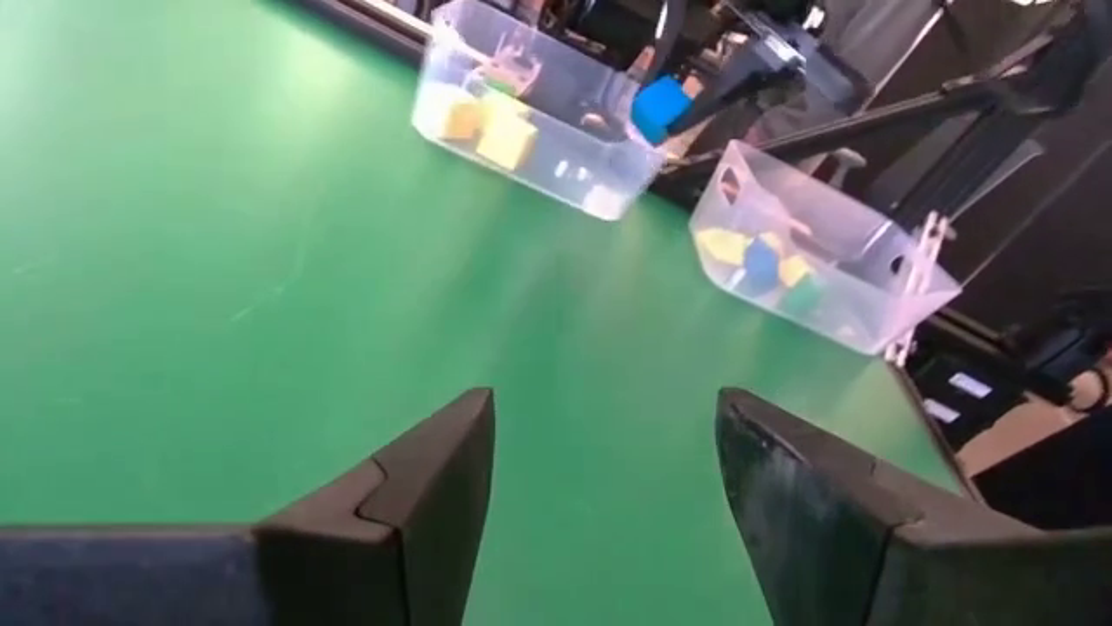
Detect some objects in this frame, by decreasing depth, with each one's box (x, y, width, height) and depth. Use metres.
- green block: [778, 275, 46, 41]; 0.444 m
- yellow block: [695, 228, 57, 38]; 0.438 m
- yellow block: [778, 256, 35, 33]; 0.432 m
- clear plastic bin: [690, 141, 271, 214]; 0.417 m
- yellow block: [476, 115, 61, 55]; 0.405 m
- yellow block: [438, 97, 45, 44]; 0.403 m

